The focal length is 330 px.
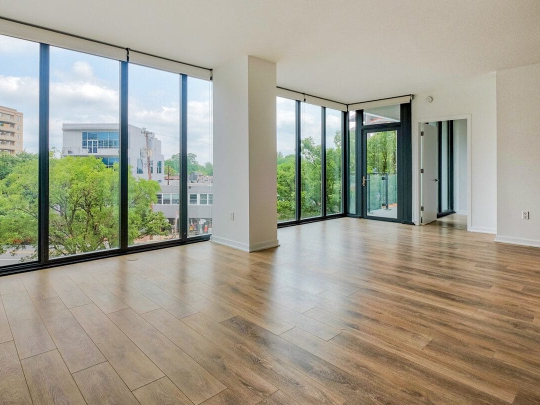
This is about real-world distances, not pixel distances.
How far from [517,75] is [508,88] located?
0.19 metres

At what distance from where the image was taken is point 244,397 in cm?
149

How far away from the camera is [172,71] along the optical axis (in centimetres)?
458

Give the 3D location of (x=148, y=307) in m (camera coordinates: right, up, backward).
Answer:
(-0.92, -0.79, -2.48)

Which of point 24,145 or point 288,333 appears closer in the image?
point 288,333

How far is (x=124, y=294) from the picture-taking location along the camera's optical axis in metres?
2.75

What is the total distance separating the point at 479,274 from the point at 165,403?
3235 millimetres

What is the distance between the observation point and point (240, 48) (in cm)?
413

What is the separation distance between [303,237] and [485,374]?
375cm

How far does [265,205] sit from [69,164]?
2.49m

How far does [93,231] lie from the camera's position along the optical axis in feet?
13.0

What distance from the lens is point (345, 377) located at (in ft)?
5.44

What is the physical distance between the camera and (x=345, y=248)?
4593mm

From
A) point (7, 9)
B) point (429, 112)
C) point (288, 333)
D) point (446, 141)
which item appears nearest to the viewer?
point (288, 333)

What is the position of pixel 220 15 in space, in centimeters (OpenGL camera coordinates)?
(-49, 185, -329)

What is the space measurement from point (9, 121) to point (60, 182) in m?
0.79

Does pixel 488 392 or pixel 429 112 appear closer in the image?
pixel 488 392

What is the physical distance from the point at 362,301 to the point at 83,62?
4022mm

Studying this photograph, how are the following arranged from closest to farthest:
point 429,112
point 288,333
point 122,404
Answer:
point 122,404 → point 288,333 → point 429,112

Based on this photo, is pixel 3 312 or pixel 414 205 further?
pixel 414 205

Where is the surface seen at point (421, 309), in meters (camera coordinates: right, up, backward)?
(1.11, -0.79, -2.53)

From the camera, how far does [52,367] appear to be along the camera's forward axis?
1680 mm

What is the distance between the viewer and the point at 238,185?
4.60 meters
